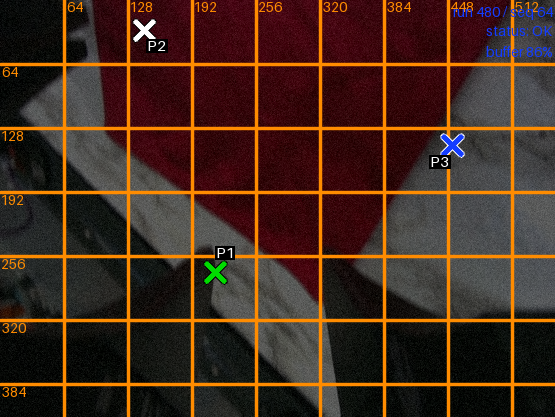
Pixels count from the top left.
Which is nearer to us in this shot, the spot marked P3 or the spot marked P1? Between the spot marked P3 and the spot marked P1, the lens is nearest to the spot marked P3.
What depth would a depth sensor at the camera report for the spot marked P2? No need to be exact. The spot marked P2 sits 9 inches from the camera.
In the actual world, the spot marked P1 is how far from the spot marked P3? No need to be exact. From the spot marked P1 to the spot marked P3 it is 9 inches.
